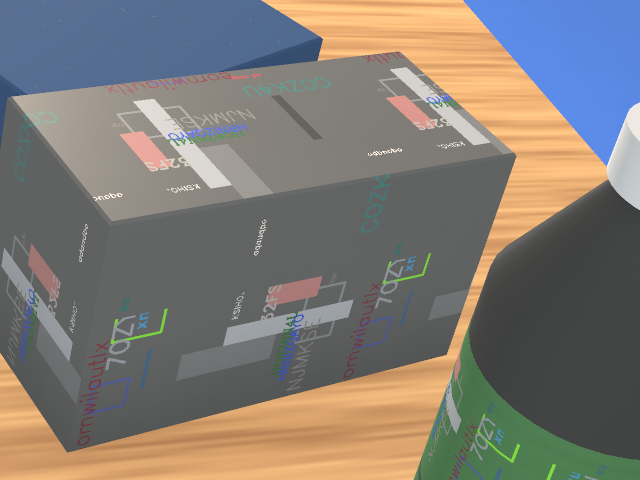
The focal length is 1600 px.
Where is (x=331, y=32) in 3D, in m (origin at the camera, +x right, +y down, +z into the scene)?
(0.005, -0.088, 0.679)

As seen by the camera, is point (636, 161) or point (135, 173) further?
point (135, 173)

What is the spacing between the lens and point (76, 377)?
1.388ft

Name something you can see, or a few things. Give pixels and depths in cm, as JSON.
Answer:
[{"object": "box", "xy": [235, 237], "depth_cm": 42.2}]

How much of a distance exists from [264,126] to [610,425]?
0.499 ft

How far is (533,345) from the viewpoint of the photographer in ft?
1.11

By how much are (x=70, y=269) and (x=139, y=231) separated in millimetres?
27

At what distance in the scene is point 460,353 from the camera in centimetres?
37.0

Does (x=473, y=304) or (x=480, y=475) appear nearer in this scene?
(x=480, y=475)

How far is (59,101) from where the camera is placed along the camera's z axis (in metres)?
0.43

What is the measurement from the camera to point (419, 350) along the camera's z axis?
19.72 inches

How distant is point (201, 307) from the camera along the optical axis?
0.43 m

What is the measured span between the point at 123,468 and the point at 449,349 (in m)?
0.13

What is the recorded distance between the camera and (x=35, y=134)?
0.42 m

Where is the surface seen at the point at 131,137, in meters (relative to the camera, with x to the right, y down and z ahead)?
(-0.050, -0.027, 0.427)

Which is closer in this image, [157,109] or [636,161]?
[636,161]

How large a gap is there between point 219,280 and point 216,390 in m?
0.04

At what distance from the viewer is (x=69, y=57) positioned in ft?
1.68
